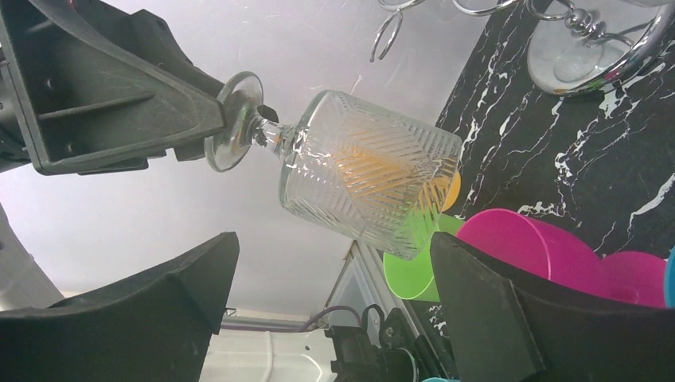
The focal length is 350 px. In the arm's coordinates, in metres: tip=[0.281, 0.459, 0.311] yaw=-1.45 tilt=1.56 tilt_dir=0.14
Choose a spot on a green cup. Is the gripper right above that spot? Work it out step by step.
Green cup: at (408, 274)
Spot straight below the gripper: (371, 247)
Error right in the image ≈ -0.127 m, after correcting for the viewing angle (in raw pixels, the point is right of the landing spot)
Error up in the image ≈ 0.067 m, after correcting for the viewing angle (in raw pixels, the point is below the landing spot)
Image right, in the arm's axes = (cos(yaw), sin(yaw)) = (cos(-1.45), sin(-1.45)) = (0.121, -0.993)
Image up, in the arm's axes = (-sin(yaw), cos(yaw)) = (0.993, 0.121)
Move = error right × image right + error up × image up = -0.127 × (0.121, -0.993) + 0.067 × (0.993, 0.121) = (0.051, 0.134) m
Goal = tip + move = (0.281, 0.459) + (0.051, 0.134) = (0.332, 0.593) m
Length of the move = √(0.051² + 0.134²) = 0.143 m
Lined up (within 0.02 m)? 0.143 ≥ 0.02, so no
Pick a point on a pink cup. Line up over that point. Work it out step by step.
Pink cup: at (530, 244)
Spot straight below the gripper: (371, 247)
Error right in the image ≈ -0.021 m, after correcting for the viewing angle (in raw pixels, the point is right of the landing spot)
Error up in the image ≈ 0.051 m
Image right, in the arm's axes = (cos(yaw), sin(yaw)) = (cos(-1.45), sin(-1.45)) = (0.121, -0.993)
Image up, in the arm's axes = (-sin(yaw), cos(yaw)) = (0.993, 0.121)
Move = error right × image right + error up × image up = -0.021 × (0.121, -0.993) + 0.051 × (0.993, 0.121) = (0.048, 0.027) m
Goal = tip + move = (0.281, 0.459) + (0.048, 0.027) = (0.329, 0.486) m
Length of the move = √(0.048² + 0.027²) = 0.055 m
Lined up already (within 0.02 m)? 0.055 ≥ 0.02, so no
